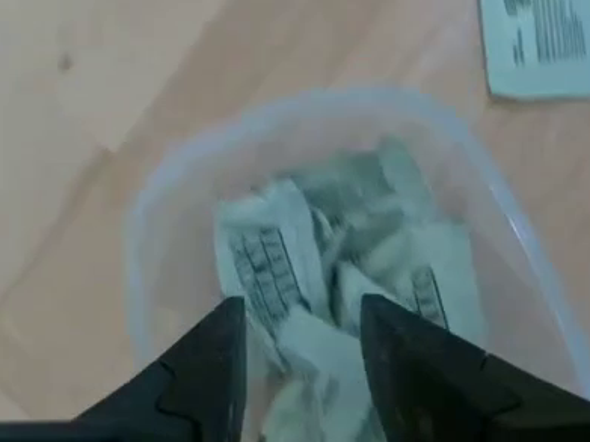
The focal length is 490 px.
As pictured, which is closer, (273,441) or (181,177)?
(273,441)

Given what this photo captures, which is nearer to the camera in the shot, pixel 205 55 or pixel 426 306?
pixel 426 306

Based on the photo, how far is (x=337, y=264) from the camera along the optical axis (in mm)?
142

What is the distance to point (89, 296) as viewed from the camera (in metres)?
0.165

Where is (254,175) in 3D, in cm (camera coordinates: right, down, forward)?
(-1.4, -1.5, 16.5)

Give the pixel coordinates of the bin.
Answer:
[175,190]

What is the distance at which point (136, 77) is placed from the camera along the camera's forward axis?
0.171 metres

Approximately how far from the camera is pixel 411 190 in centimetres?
14.0

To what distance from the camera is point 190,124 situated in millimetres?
168

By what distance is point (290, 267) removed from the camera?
0.462ft

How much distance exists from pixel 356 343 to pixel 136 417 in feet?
0.290

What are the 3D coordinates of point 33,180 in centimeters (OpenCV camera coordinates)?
(-9.5, -1.5, 17.0)

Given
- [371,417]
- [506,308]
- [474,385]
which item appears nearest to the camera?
[474,385]

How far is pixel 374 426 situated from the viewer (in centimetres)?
13.4

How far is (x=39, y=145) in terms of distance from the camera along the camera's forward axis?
0.171m

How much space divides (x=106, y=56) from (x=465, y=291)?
5.67 inches

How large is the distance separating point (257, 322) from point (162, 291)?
0.041m

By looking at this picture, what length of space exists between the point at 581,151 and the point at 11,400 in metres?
0.207
